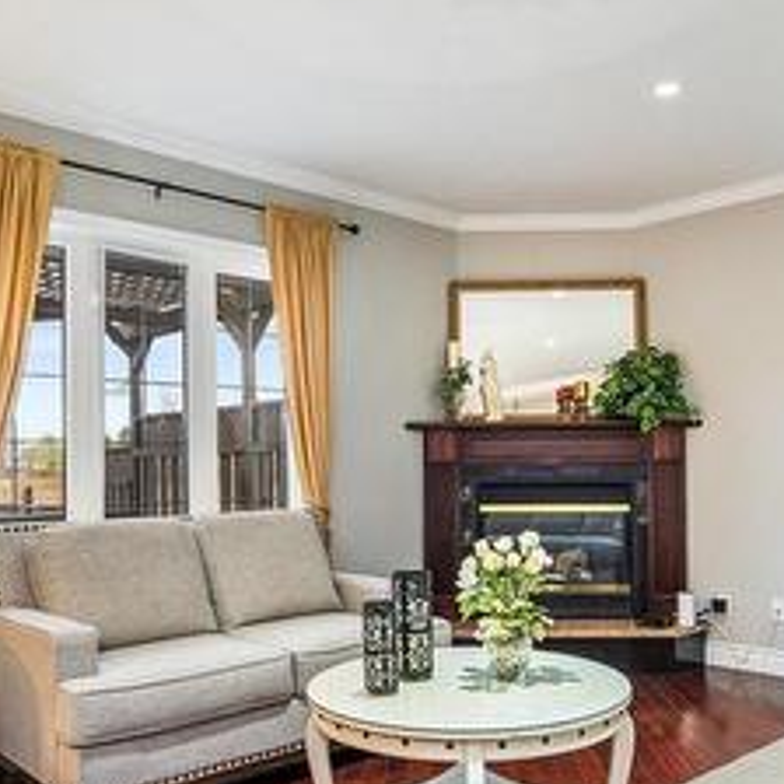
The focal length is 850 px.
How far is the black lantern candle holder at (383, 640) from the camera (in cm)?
235.4
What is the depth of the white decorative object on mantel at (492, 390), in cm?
486.7
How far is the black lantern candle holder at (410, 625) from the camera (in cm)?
250.4
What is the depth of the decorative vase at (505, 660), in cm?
247.3
